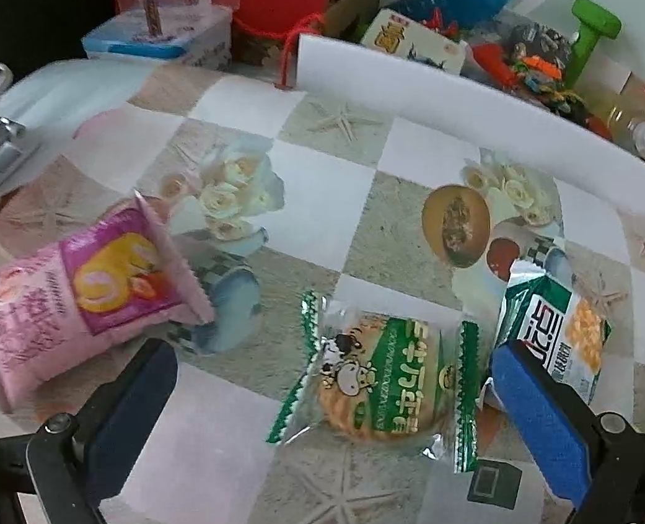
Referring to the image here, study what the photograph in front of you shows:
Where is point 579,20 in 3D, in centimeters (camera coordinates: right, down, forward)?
(36.1, -33.2, 36.4)

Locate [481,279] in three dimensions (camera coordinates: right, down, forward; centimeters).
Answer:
(8.0, 1.0, 18.2)

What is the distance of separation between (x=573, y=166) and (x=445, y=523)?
0.845 feet

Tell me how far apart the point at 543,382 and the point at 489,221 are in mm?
131

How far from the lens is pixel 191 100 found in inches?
8.85

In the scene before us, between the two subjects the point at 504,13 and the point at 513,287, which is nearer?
the point at 513,287

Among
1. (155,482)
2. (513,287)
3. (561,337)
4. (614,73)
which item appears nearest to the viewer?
(155,482)

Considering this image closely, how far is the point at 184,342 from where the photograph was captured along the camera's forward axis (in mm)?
152

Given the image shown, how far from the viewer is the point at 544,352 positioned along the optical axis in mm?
138

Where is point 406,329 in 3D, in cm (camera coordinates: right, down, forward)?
(3.2, 2.6, 14.3)

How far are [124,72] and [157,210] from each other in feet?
0.566

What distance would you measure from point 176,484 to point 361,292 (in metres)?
0.116

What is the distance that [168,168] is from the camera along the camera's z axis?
19.9 cm

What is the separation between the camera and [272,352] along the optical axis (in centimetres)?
15.5

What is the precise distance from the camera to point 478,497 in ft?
0.417

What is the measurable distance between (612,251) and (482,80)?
0.800 feet

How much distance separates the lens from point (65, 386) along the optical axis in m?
0.131

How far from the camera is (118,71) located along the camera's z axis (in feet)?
0.866

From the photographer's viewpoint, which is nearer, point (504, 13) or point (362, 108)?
point (362, 108)

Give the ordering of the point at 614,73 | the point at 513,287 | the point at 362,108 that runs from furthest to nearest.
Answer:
the point at 614,73 → the point at 362,108 → the point at 513,287

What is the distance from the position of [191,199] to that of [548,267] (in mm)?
198

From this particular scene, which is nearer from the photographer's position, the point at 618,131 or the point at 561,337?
the point at 561,337

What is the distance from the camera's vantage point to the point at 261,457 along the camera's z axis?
13.0cm
